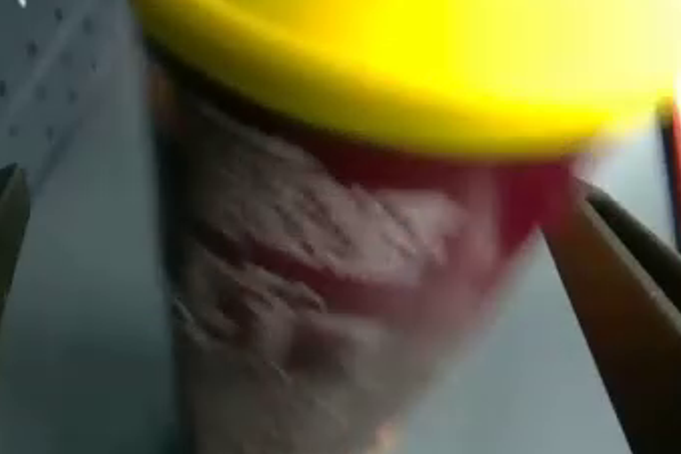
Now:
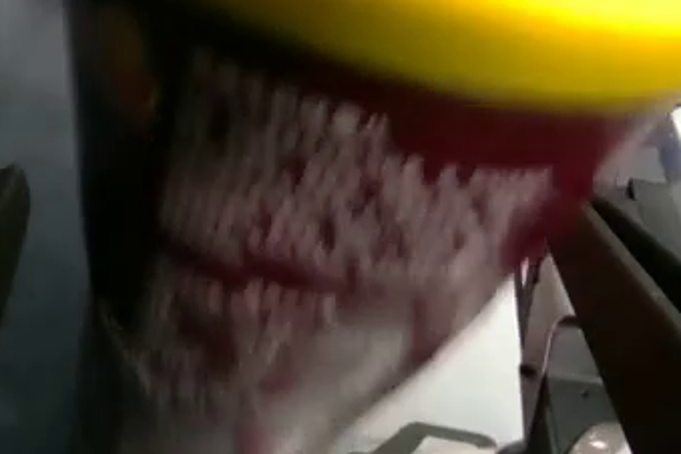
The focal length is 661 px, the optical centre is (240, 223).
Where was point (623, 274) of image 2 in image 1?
on the gripper
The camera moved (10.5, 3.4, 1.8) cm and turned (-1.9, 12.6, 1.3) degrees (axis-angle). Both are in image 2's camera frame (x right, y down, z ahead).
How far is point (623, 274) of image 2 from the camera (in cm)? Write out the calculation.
Same point in image 1: it moves with the camera, so can't triangulate
Depth ≈ 9.9 cm
